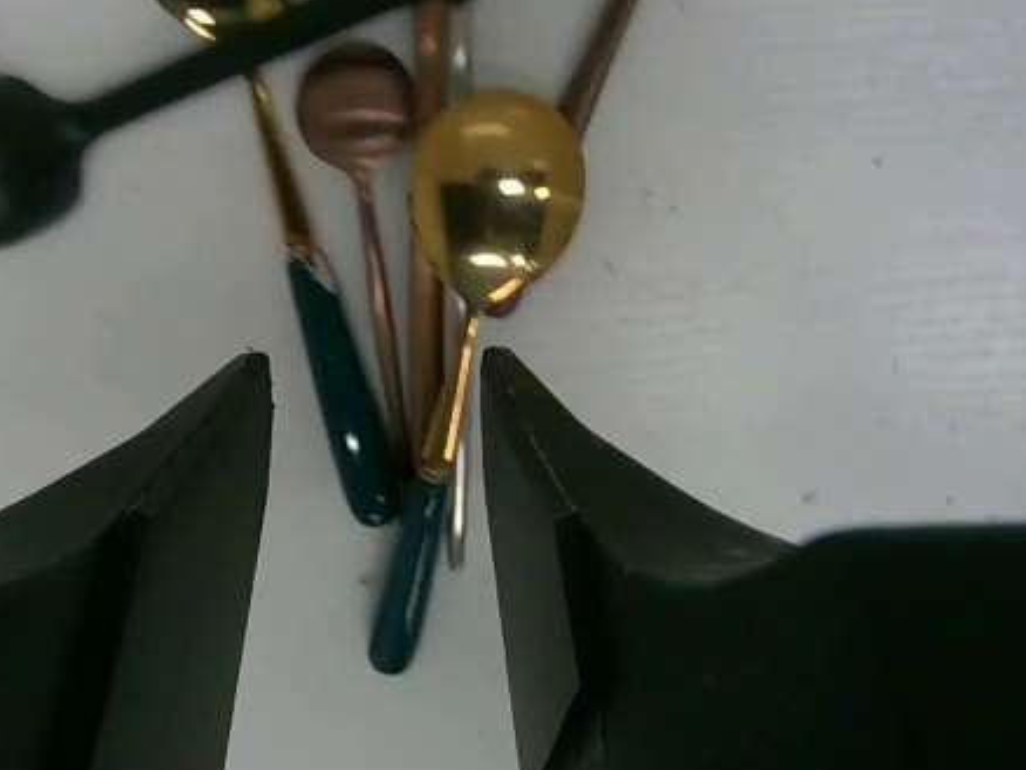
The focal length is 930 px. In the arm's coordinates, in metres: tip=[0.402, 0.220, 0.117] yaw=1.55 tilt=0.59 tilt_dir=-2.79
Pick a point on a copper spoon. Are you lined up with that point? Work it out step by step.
Copper spoon: at (359, 85)
Going straight down, the gripper lands at: (458, 235)
Offset right in the picture ≈ -0.027 m
Offset up in the picture ≈ 0.032 m
Picture right, in the arm's axes = (cos(yaw), sin(yaw)) = (cos(1.55), sin(1.55)) = (0.021, 1.000)
Picture up, in the arm's axes = (-sin(yaw), cos(yaw)) = (-1.000, 0.021)
Move = offset right × picture right + offset up × picture up = -0.027 × (0.021, 1.000) + 0.032 × (-1.000, 0.021) = (-0.033, -0.026) m
Target = tip + move = (0.402, 0.220) + (-0.033, -0.026) = (0.369, 0.194) m
Distance to move = √((-0.033)² + (-0.026)²) = 0.042 m
Lined up (within 0.02 m)? 0.042 ≥ 0.02, so no
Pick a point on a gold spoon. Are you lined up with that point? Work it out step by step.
Gold spoon: at (500, 167)
Going straight down, the gripper lands at: (458, 235)
Offset right in the picture ≈ 0.009 m
Offset up in the picture ≈ 0.016 m
Picture right, in the arm's axes = (cos(yaw), sin(yaw)) = (cos(1.55), sin(1.55)) = (0.021, 1.000)
Picture up, in the arm's axes = (-sin(yaw), cos(yaw)) = (-1.000, 0.021)
Move = offset right × picture right + offset up × picture up = 0.009 × (0.021, 1.000) + 0.016 × (-1.000, 0.021) = (-0.016, 0.009) m
Target = tip + move = (0.402, 0.220) + (-0.016, 0.009) = (0.386, 0.229) m
Distance to move = √((-0.016)² + 0.009²) = 0.018 m
Lined up (within 0.02 m)? 0.018 < 0.02, so yes
